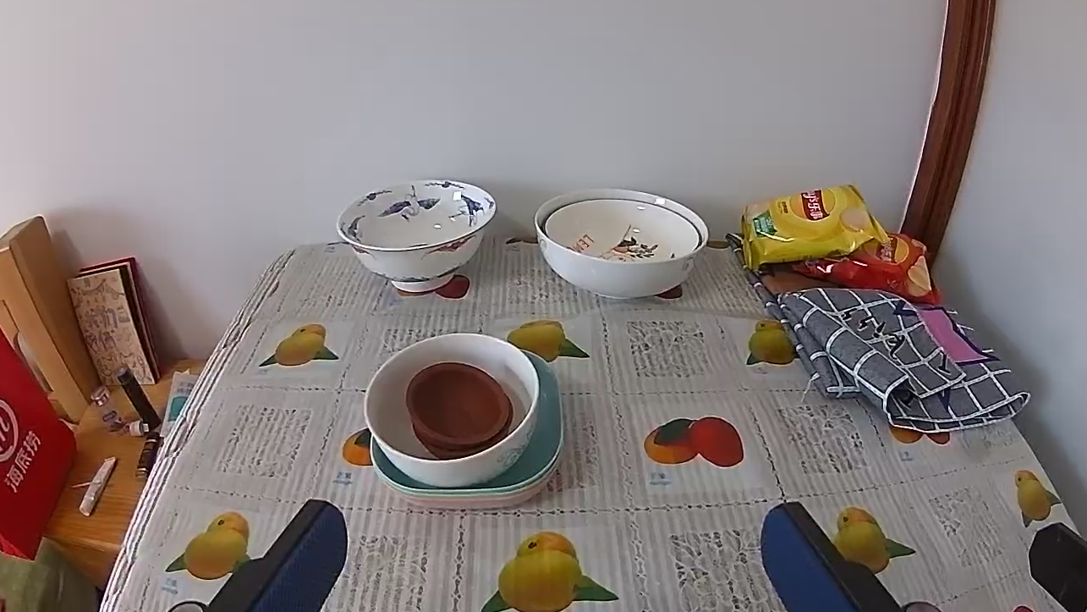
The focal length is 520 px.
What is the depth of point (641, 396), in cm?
45.8
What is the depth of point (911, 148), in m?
0.63
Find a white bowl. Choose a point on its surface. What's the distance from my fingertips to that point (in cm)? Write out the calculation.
Where the fingertips would meet: at (552, 497), depth: about 13.1 cm
White bowl: at (461, 468), depth: about 31.6 cm
Ahead = object depth - fingertip depth = 31.6 - 13.1 = 18.5 cm
Right of the fingertips: about -5.7 cm
Down from the fingertips: about 3.1 cm
Total distance = sqrt(ahead^2 + right^2 + down^2) = sqrt(18.5^2 + (-5.7)^2 + 3.1^2) = 19.6 cm
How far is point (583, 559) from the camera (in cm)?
33.7
